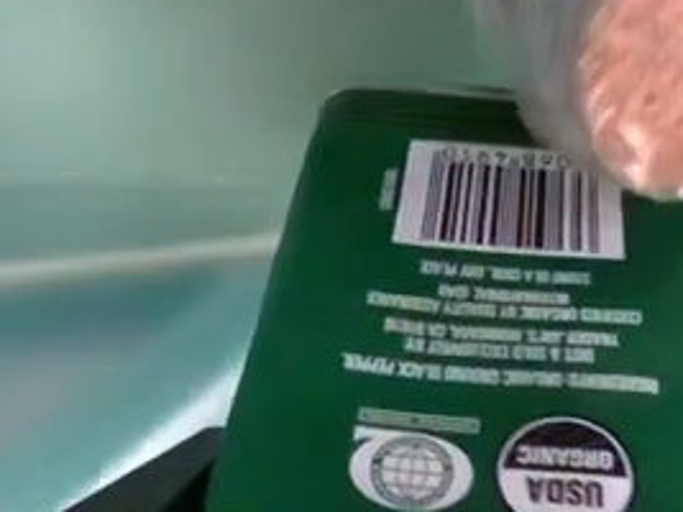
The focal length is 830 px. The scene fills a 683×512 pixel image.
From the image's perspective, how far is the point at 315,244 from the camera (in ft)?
0.324

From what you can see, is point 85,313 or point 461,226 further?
point 85,313

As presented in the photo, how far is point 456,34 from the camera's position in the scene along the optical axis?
135 millimetres

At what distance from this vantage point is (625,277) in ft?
0.302

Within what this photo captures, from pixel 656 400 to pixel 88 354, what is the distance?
0.338ft

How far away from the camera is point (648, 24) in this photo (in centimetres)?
7.8

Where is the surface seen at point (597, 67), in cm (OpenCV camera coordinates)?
(2.5, -1.8, 8.1)

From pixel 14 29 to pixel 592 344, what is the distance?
9.9 centimetres

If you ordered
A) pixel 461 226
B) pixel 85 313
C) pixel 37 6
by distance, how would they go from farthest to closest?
pixel 85 313 > pixel 37 6 > pixel 461 226

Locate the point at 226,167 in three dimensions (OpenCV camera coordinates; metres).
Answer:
(-0.020, -0.015, 0.147)

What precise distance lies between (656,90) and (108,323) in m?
0.106

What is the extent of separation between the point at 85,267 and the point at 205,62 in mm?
45

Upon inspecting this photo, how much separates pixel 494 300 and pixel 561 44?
0.028 m

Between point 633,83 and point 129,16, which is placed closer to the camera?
point 633,83

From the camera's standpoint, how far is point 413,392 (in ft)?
0.280

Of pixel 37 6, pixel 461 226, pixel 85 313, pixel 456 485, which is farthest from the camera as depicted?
pixel 85 313

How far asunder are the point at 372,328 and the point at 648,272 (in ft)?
0.105

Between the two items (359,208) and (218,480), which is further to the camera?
(359,208)

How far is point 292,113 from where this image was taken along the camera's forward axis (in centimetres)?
14.2

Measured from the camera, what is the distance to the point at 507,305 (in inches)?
3.59

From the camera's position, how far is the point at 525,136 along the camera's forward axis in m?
0.107

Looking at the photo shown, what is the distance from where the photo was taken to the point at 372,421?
83 mm

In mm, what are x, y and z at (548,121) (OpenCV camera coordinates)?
(23, -15, 92)
